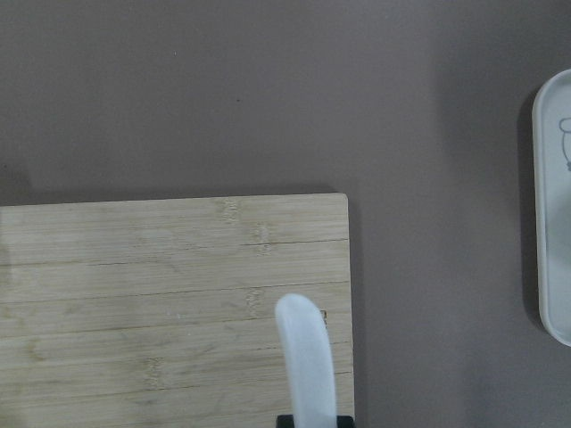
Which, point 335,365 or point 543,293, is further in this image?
point 543,293

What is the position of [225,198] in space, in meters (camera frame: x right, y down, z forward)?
(-0.042, -0.013, 0.287)

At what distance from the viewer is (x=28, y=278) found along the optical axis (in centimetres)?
27.2

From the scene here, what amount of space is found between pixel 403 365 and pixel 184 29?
298 millimetres

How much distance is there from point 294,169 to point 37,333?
207mm

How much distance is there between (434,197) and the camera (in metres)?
0.32

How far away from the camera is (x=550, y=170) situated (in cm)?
33.0

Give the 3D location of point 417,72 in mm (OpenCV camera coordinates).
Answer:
(99, -109, 314)

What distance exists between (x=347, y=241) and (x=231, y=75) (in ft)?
0.48

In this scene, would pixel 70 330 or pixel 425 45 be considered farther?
pixel 425 45

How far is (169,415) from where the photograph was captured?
0.29 m

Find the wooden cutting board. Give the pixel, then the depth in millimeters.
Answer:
[133,294], 282 millimeters

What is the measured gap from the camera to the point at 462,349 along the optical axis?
330 millimetres

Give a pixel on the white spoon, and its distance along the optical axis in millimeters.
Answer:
(306, 366), 150 millimeters

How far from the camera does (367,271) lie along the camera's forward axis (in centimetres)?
31.7

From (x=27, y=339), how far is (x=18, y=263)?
2.00 inches

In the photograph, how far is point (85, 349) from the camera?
279 millimetres

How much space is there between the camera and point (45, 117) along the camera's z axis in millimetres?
282
